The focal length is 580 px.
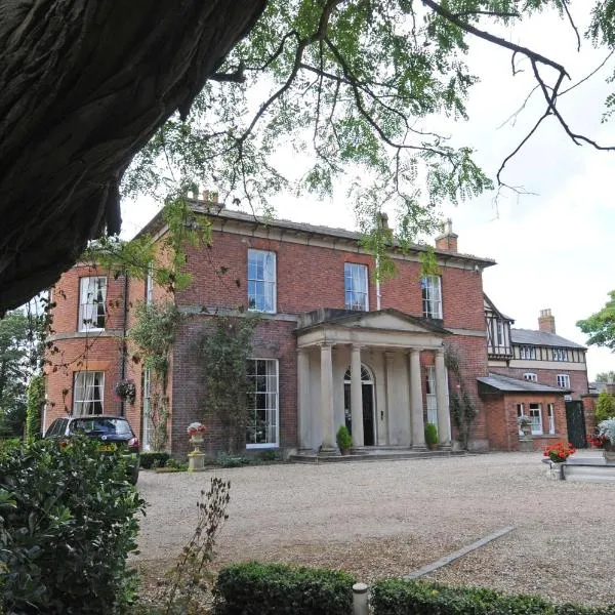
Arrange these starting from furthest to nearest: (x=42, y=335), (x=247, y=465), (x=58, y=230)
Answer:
(x=247, y=465), (x=42, y=335), (x=58, y=230)

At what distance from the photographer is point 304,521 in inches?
315

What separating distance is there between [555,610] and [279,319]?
16198mm

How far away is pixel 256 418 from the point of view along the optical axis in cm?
1808

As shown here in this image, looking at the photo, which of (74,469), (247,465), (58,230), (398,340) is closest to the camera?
(58,230)

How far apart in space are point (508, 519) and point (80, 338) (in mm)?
17133

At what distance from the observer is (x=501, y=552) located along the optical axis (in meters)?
5.90

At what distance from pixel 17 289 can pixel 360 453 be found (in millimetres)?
17096

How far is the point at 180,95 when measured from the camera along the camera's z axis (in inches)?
84.7

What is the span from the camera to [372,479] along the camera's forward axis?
13008mm

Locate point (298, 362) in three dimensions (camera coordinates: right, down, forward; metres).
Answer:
(-0.29, 1.83, 19.34)

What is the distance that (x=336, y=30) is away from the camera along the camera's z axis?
6.20 meters

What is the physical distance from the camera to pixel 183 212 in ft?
22.2

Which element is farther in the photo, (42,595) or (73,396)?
(73,396)

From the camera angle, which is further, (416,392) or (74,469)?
(416,392)

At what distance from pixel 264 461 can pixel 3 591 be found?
50.8ft

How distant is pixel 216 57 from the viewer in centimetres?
220

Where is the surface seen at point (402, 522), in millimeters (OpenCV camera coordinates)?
(1261, 2855, 7719)

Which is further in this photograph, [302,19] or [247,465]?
[247,465]

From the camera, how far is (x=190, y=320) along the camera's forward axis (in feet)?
58.0

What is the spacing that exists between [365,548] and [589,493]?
6263 millimetres

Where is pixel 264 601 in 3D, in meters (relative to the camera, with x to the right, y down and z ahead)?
(-0.29, 1.98, 3.92)

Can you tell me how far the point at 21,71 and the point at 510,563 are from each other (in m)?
5.66
